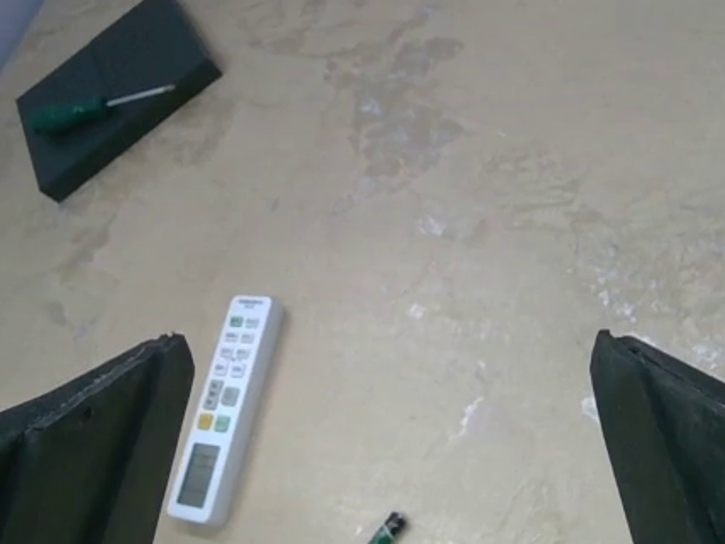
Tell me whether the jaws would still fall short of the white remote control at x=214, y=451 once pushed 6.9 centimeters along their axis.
yes
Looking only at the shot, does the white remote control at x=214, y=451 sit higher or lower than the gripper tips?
lower
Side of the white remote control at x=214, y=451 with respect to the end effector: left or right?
left
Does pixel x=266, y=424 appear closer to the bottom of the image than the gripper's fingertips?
yes
